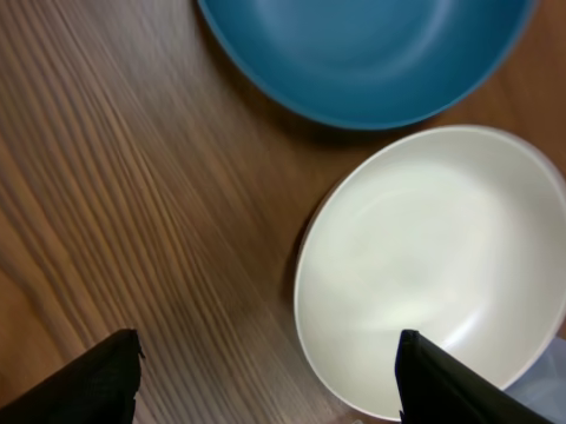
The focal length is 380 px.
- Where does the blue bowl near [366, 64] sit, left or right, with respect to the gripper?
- Right
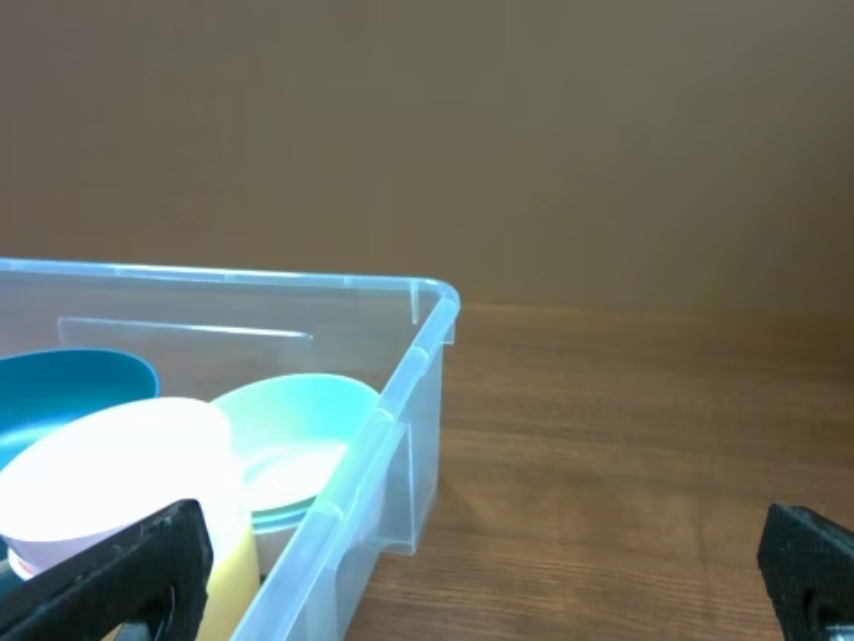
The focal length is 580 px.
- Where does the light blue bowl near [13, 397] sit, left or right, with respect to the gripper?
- Left
